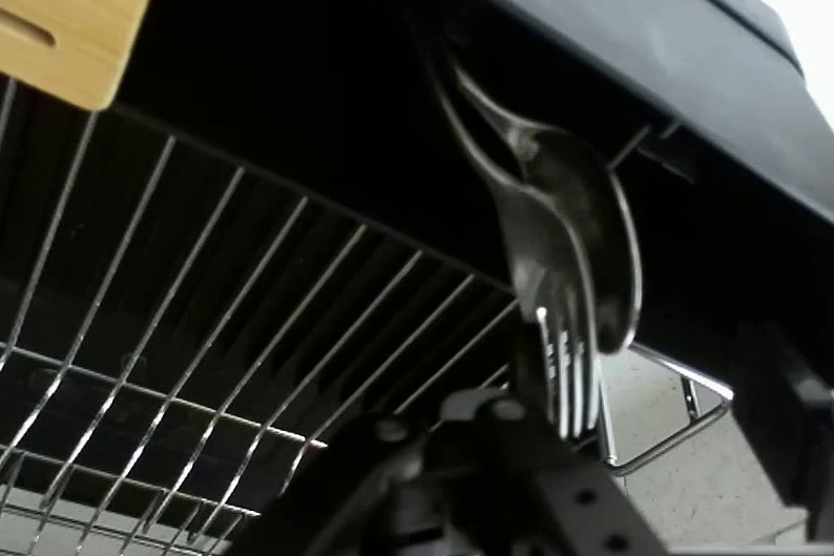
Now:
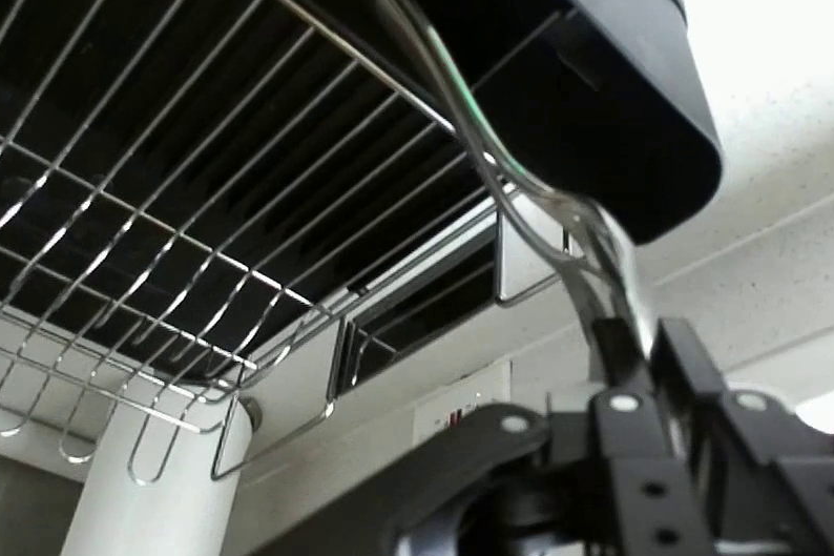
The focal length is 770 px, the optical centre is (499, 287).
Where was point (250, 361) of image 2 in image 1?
hidden
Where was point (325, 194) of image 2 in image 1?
[377, 347]
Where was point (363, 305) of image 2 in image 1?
hidden
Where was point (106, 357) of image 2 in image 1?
[171, 546]
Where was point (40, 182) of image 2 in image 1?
[55, 383]
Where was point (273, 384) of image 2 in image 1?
hidden
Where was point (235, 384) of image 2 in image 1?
hidden
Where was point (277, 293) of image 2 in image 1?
hidden
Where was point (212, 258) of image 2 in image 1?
[263, 433]
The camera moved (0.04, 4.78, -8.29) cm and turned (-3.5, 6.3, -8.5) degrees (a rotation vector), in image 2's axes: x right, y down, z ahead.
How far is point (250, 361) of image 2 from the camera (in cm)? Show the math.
Match in image 1: hidden, so can't triangulate
Depth ≈ 56.9 cm
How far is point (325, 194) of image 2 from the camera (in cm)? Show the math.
Match in image 1: (377, 347)
Lens distortion: small
Corrected for the turn = (377, 347) rotated by (3.5, -6.3, 8.5) degrees = (285, 275)
Parallax in y = 275 − 194 = 81 px
Pixels from centre = 275 − 287 = -12 px
Depth = (focal length × move down − pixels from centre × move ahead) / parallax = (770 × 4.78 − (-12) × (-8.29)) / 81 = (3680.6 − 99.48) / 81 = 3581.12 / 81 = 44.2 cm
